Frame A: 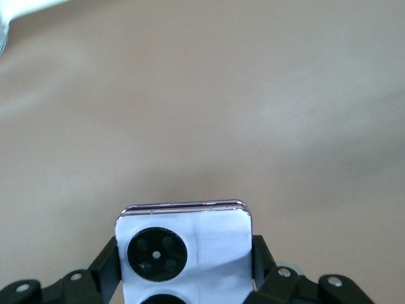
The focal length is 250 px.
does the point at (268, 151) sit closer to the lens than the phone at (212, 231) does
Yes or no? no
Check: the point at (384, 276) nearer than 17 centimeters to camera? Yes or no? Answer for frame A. no
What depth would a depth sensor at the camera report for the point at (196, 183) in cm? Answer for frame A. Somewhere near 36.2 centimeters.
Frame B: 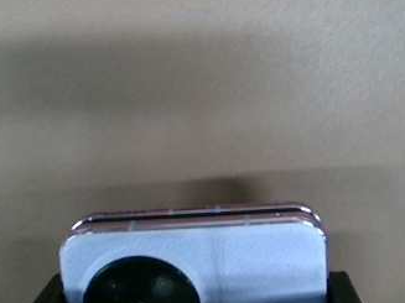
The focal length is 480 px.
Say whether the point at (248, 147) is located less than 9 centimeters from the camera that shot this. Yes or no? no
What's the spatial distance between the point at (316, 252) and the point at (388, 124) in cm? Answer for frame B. I get 7.1 centimeters.
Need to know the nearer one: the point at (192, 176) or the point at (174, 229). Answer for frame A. That's the point at (174, 229).
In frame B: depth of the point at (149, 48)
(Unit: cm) Close to 17.6 centimeters.
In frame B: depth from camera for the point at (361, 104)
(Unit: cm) The camera is 17.5 centimeters from the point at (361, 104).
